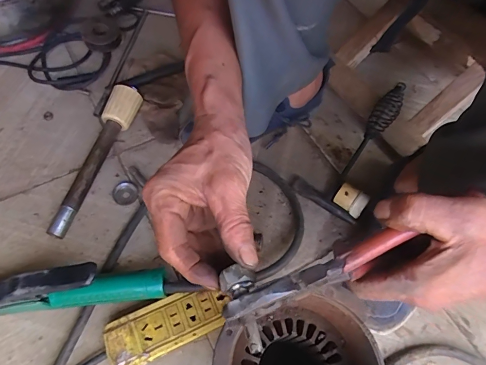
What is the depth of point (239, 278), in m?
0.247
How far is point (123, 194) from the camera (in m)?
0.534
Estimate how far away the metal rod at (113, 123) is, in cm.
54.4
